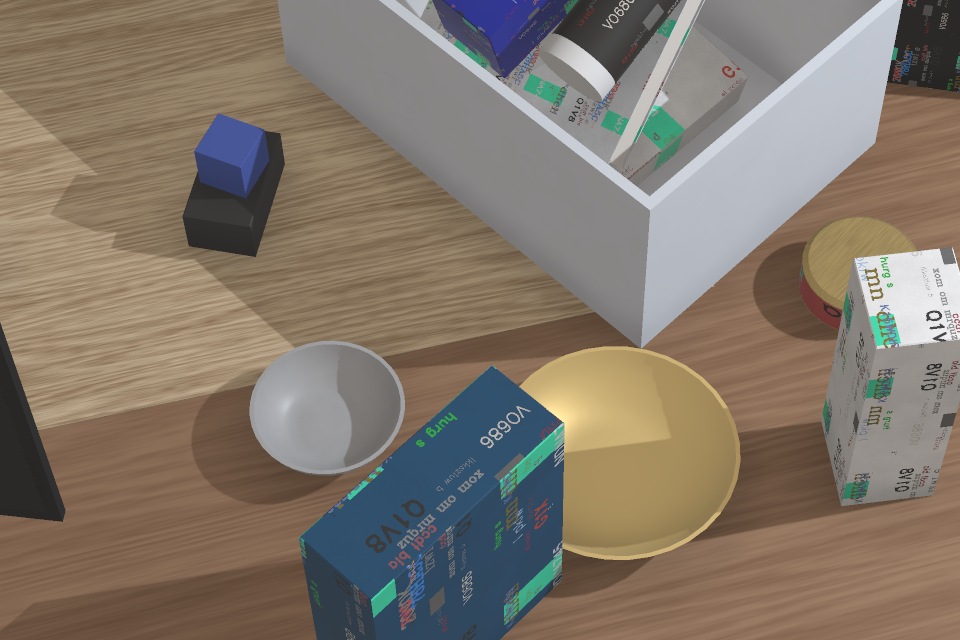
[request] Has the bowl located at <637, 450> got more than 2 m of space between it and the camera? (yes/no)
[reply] no
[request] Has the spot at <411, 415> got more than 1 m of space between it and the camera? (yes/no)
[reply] yes
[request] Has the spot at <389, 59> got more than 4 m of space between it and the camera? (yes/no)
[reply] no
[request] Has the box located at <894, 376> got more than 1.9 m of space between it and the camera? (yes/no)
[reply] no
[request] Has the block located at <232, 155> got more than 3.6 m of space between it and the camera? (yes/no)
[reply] no
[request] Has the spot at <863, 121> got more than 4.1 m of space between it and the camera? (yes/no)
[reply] no
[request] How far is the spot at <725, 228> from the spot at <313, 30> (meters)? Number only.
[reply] 0.35
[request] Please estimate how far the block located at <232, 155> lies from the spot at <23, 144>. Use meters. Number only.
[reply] 0.20
